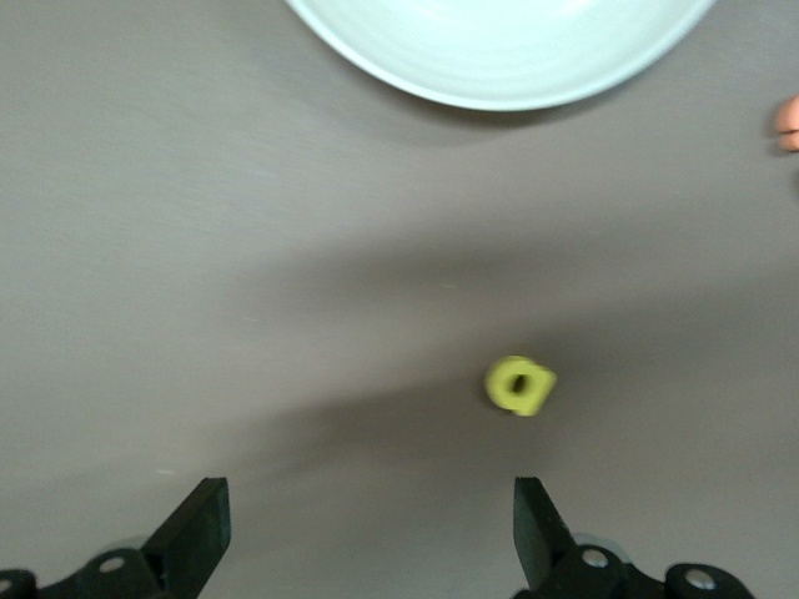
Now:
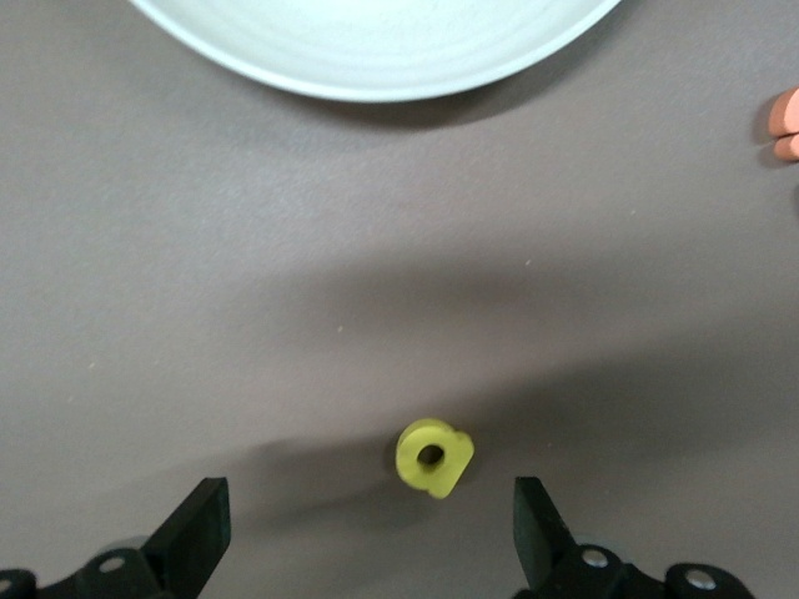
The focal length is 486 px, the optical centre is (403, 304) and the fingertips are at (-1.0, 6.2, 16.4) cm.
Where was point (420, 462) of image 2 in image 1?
[509, 389]
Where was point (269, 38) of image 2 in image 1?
[393, 49]
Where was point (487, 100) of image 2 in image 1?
[568, 107]
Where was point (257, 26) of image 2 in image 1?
[384, 40]
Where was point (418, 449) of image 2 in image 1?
[508, 379]
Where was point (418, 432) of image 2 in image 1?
[506, 365]
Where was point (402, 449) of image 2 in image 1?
[492, 380]
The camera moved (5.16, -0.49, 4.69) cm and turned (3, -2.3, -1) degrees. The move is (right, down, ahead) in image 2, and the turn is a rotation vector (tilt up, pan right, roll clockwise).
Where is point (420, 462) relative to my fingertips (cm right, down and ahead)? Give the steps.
In image 1: (509, 389)
Lens distortion: small
Without the rotation = (509, 389) rotated by (-3, 2.3, 1) degrees = (529, 419)
Disparity in x = 529 - 420 = 109 px
Pixels from centre = 529 - 403 = 126 px
Depth = (focal length * move right - pixels from centre * move ahead) / disparity = (486 * 5.16 - 126 * 4.69) / 109 = (2507.76 - 590.94) / 109 = 1916.82 / 109 = 17.6 cm
Right of the camera = (x - centre x) * depth / focal length = (420 - 403) * 17.6 / 486 = 0.6 cm
Down from the camera = (y - centre y) * depth / focal length = (462 - 304) * 17.6 / 486 = 5.7 cm
Offset = (right, down, depth) - fingertips = (0.6, 5.7, 17.6) - (-1.0, 6.2, 16.4) = (1.6, -0.5, 1.2) cm
Between the fingers? maybe
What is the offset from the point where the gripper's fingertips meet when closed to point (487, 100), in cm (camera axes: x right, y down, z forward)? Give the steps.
In image 1: (568, 107)
Lens distortion: small
Without the rotation = (568, 107) rotated by (-3, 2.3, 1) degrees = (590, 136)
Disparity in x = 590 - 487 = 103 px
Pixels from centre = 590 - 403 = 187 px
Depth = (focal length * move right - pixels from centre * move ahead) / disparity = (486 * 5.16 - 187 * 4.69) / 103 = (2507.76 - 877.03) / 103 = 1630.73 / 103 = 15.8 cm
Right of the camera = (x - centre x) * depth / focal length = (487 - 403) * 15.8 / 486 = 2.7 cm
Down from the camera = (y - centre y) * depth / focal length = (100 - 304) * 15.8 / 486 = -6.6 cm
Offset = (right, down, depth) - fingertips = (2.7, -6.6, 15.8) - (-1.0, 6.2, 16.4) = (3.7, -12.8, -0.6) cm
Between the fingers? no
